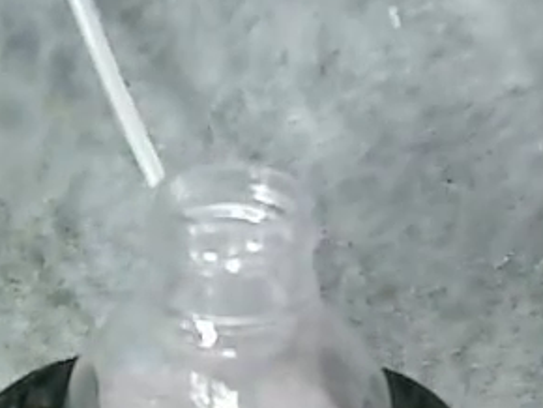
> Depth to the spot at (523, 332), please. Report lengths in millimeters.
About 168 millimeters.
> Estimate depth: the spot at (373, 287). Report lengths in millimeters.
162 millimeters from the camera.
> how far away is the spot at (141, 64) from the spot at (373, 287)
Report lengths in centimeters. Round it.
Straight line: 6 centimeters.
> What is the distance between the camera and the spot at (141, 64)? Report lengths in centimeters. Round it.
It's roughly 14 centimeters from the lens.
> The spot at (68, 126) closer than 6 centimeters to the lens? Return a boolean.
False
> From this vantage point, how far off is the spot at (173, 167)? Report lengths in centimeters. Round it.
I'd estimate 15 centimeters.
